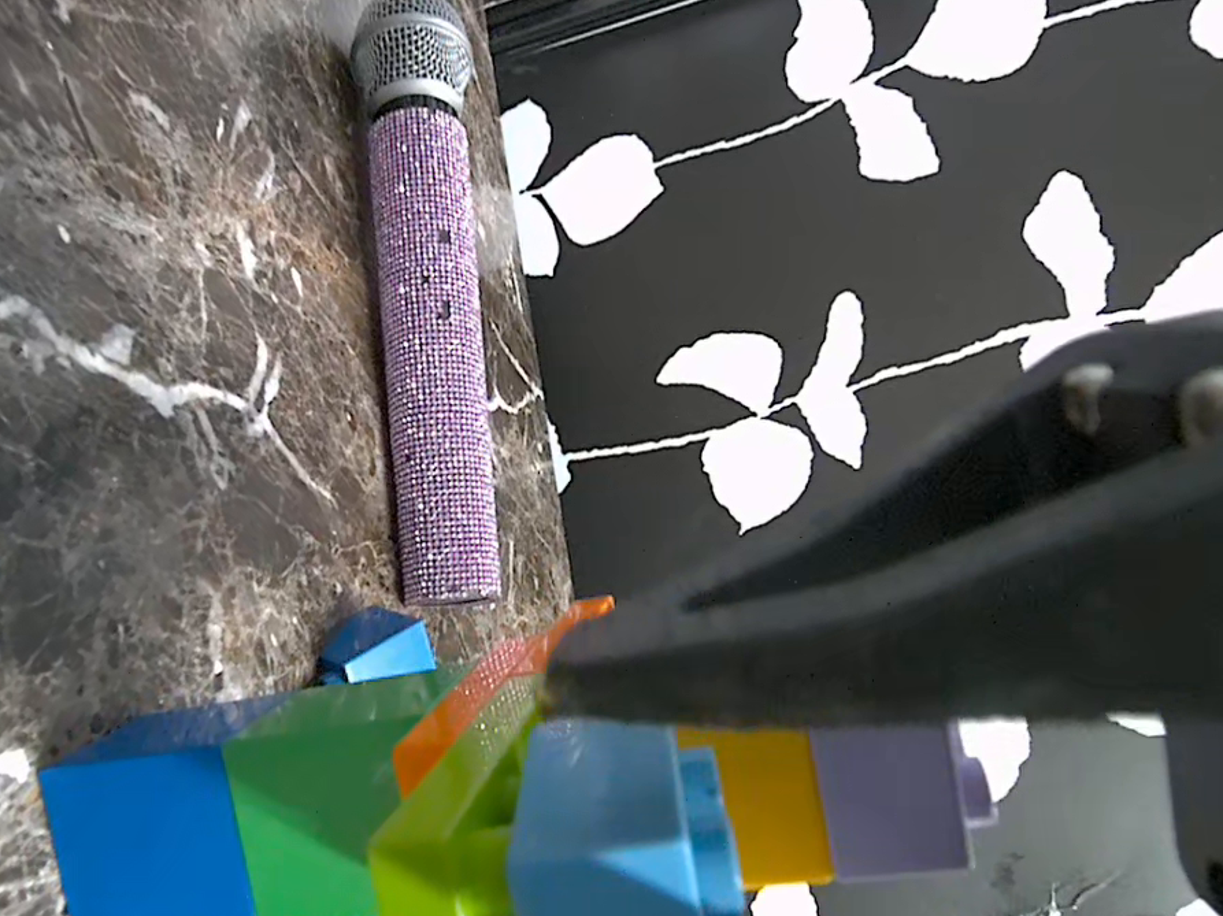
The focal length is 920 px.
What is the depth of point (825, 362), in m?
0.686
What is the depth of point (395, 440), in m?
0.351
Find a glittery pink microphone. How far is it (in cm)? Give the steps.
Location: (436, 351)
Opposite edges: (373, 299), (480, 294)
Size in pixels = sqrt((480 - 373)^2 + (299 - 294)^2) = 107 px
True size ≈ 4.1 cm
Depth = focal length * true size / size in pixels = 920 * 4.1 / 107 = 35.3 cm
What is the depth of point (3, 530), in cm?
17.0
